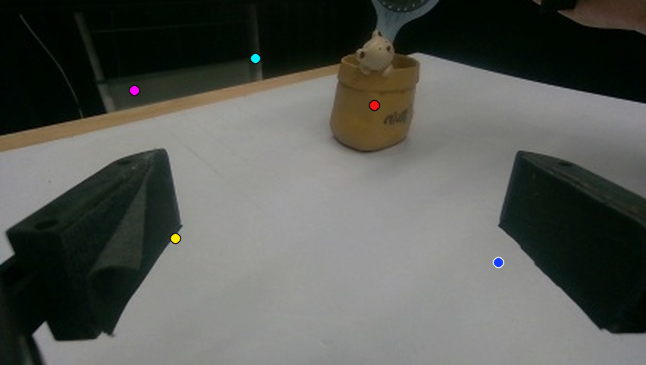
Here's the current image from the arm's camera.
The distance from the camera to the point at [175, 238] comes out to 8.6 inches.
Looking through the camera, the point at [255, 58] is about 70.8 inches away.
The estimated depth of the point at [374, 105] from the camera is 11.6 inches.
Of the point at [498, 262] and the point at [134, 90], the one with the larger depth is the point at [134, 90].
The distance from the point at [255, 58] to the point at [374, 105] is 66.0 inches.
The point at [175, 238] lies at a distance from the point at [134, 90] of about 62.1 inches.
